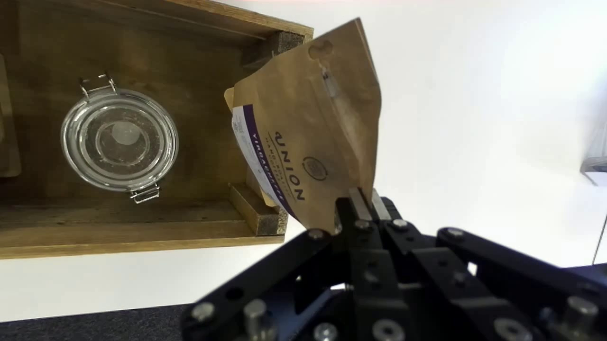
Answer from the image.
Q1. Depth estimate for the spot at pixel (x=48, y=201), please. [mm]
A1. 352 millimetres

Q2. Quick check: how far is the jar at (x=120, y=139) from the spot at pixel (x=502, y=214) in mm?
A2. 745 millimetres

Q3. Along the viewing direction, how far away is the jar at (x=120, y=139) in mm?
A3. 293 millimetres

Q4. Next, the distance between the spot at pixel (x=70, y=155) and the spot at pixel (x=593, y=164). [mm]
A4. 1023 millimetres

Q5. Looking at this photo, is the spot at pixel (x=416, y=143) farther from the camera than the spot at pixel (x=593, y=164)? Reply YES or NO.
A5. NO

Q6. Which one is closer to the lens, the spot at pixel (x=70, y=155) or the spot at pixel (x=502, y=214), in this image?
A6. the spot at pixel (x=70, y=155)

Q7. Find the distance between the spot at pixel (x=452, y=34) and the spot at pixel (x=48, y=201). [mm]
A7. 634 millimetres

